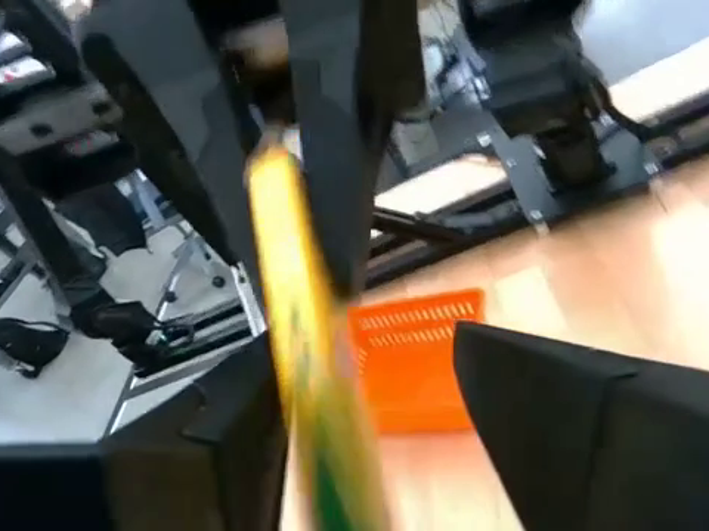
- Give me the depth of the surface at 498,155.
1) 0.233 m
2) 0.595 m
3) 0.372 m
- 2) 0.595 m
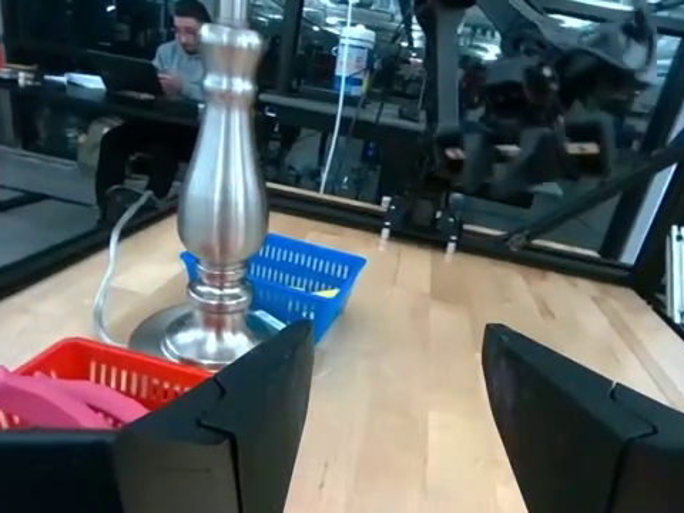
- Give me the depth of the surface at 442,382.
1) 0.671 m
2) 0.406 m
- 2) 0.406 m
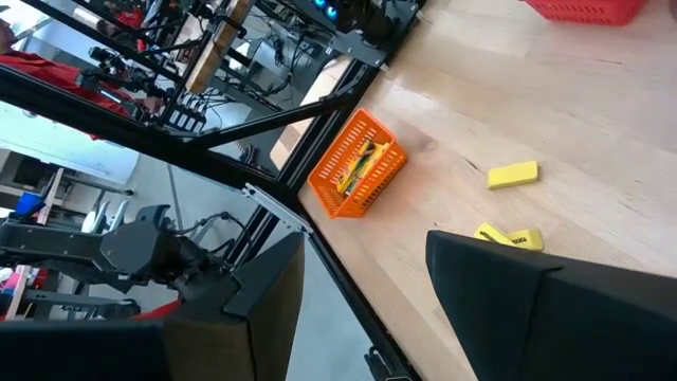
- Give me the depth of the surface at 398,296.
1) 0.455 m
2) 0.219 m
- 1) 0.455 m
